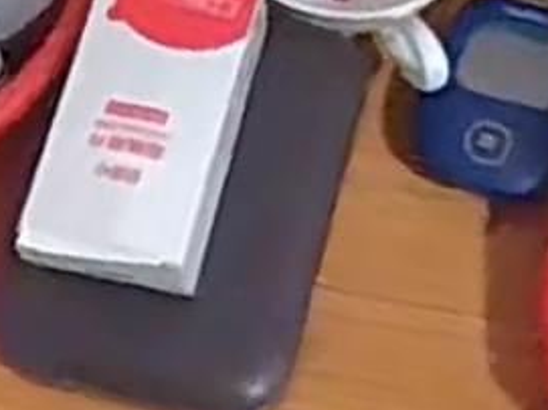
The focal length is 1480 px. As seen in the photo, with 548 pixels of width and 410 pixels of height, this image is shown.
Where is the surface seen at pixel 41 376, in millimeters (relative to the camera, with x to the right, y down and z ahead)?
(-80, 59, 520)

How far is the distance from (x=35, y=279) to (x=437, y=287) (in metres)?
0.14

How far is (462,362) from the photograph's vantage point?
0.53m

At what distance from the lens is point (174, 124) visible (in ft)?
1.59

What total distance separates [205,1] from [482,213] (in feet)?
0.43

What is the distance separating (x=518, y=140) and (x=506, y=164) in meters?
0.01

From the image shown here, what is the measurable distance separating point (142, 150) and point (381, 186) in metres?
0.11

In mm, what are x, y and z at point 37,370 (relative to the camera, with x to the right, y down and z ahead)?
(-81, 57, 519)

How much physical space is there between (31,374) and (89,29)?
0.398ft

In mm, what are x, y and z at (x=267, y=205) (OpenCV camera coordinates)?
(-2, 0, 530)

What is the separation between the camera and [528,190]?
55.0 centimetres

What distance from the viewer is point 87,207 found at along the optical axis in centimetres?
47.6

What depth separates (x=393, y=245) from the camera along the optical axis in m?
0.55

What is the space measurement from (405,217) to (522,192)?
0.04m

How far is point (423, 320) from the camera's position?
539mm

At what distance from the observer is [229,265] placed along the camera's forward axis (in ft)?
1.70

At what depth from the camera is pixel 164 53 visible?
494mm

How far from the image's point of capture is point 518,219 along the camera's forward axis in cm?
55.3
